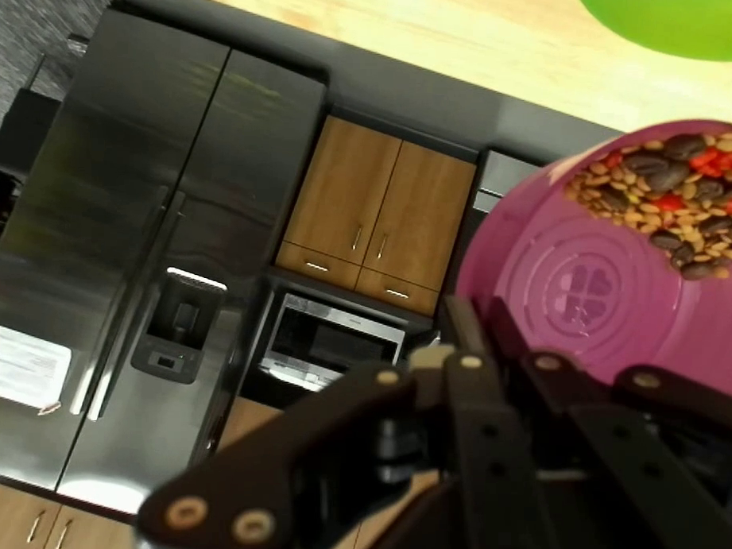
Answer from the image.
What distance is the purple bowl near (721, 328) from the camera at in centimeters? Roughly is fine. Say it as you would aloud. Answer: Nineteen centimetres.
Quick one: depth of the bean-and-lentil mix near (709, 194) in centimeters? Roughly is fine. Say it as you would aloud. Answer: Seventeen centimetres.
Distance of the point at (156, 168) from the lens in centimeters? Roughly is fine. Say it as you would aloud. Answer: Two hundred nineteen centimetres.
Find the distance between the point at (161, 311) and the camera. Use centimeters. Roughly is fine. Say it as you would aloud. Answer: Two hundred fourteen centimetres.
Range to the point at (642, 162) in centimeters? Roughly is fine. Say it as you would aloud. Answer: Seventeen centimetres.
